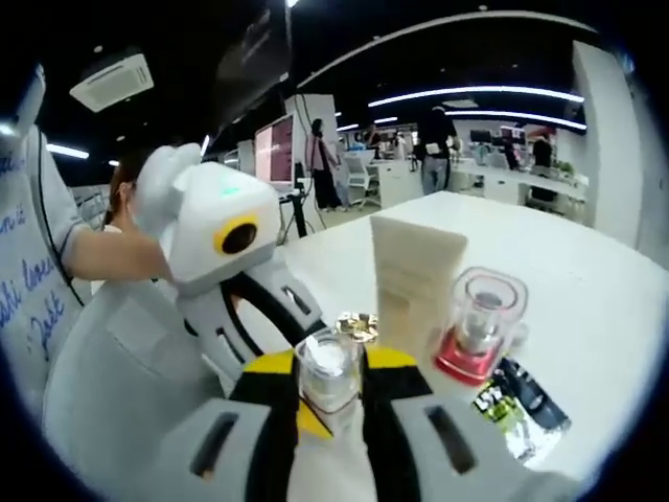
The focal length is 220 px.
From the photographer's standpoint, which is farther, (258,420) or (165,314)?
(165,314)

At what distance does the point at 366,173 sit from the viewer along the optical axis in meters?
3.182

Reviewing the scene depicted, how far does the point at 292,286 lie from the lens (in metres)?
0.157

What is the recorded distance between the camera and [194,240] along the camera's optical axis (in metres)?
0.090

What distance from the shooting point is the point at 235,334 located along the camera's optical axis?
0.118 m

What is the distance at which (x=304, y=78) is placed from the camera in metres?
3.208

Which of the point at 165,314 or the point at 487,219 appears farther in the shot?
the point at 487,219

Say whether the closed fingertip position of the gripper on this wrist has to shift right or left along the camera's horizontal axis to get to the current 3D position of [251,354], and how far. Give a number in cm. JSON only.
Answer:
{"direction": "left", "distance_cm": 6.0}

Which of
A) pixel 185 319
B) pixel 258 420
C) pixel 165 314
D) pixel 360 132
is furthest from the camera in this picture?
pixel 360 132

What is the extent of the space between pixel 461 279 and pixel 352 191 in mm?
3564

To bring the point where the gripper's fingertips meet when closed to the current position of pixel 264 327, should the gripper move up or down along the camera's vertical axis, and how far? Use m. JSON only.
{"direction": "down", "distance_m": 0.065}

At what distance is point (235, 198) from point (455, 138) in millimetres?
2455

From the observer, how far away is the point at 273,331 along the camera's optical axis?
0.307 meters

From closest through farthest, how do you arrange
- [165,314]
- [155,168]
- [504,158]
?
1. [155,168]
2. [165,314]
3. [504,158]

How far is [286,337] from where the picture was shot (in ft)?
0.478

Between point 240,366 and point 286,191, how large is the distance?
57.7cm

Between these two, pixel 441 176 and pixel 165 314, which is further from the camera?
pixel 441 176

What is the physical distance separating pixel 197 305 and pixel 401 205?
2.752 ft

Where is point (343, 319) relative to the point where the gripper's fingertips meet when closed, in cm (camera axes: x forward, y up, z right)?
(18.4, -4.6, 0.5)

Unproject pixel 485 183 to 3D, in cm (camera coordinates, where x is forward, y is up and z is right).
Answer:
(178.7, 69.0, 158.2)

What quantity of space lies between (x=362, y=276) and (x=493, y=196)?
2163mm

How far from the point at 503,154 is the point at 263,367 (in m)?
3.792

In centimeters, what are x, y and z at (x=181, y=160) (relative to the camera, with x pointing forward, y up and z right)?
(9.3, 5.0, -8.4)

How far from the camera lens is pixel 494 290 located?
8.1cm

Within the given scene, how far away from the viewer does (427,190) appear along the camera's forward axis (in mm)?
2267

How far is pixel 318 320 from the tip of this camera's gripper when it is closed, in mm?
30

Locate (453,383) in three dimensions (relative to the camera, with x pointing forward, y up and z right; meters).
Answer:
(0.089, -0.071, 0.065)
